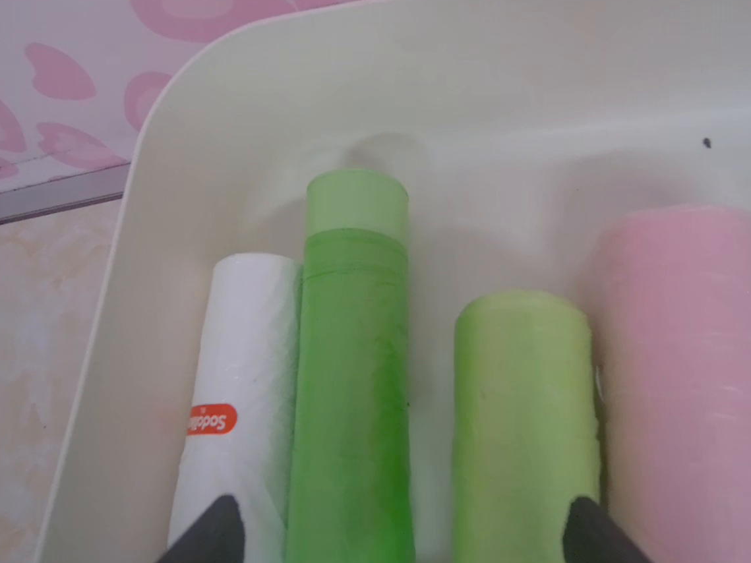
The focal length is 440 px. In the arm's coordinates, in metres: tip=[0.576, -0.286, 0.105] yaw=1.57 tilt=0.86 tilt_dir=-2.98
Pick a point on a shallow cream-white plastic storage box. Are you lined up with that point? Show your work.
Shallow cream-white plastic storage box: pixel (537, 80)
Where the gripper would land, going straight down: (443, 489)
Offset right in the picture ~ 0.048 m
Offset up in the picture ~ 0.145 m
Picture right, in the arm's axes = (cos(yaw), sin(yaw)) = (cos(1.57), sin(1.57)) = (0.001, 1.000)
Picture up, in the arm's axes = (-sin(yaw), cos(yaw)) = (-1.000, 0.001)
Move = offset right * picture right + offset up * picture up = 0.048 * (0.001, 1.000) + 0.145 * (-1.000, 0.001) = (-0.145, 0.048) m
Target = tip + move = (0.576, -0.286) + (-0.145, 0.048) = (0.431, -0.238) m
Distance to move = sqrt((-0.145)**2 + 0.048**2) = 0.153 m
Lined up (within 0.02 m)? 0.153 >= 0.02, so no
